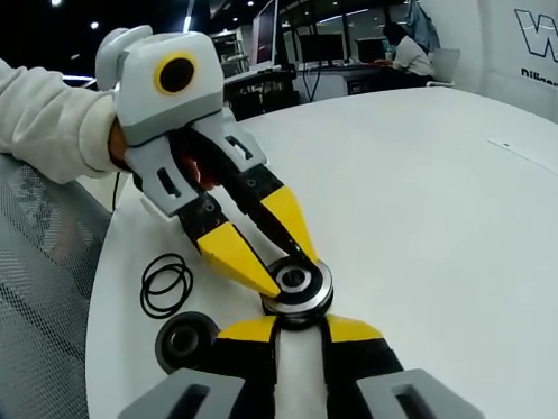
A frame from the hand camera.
> whether pixel (x=400, y=100) is farther from the viewer than pixel (x=382, y=45)
(yes/no)
No
> Please tell me the depth of pixel (x=266, y=171) as seen from the camera. I need it in cm.
14.6
> Does pixel (x=154, y=355) appear closer to the camera than pixel (x=216, y=98) in this picture? (yes/no)
Yes
> What is the depth value of pixel (x=279, y=193)? I need it in cm.
13.8
> What's the camera depth reading for pixel (x=226, y=282)? I need it in cm.
15.9
> Length of the straight line joining pixel (x=154, y=355) and pixel (x=226, y=282)? I need it in cm.
7.4
> Not the pixel distance, the real one: how far is pixel (x=400, y=100) from pixel (x=216, y=98)? I need it in cm.
57.0
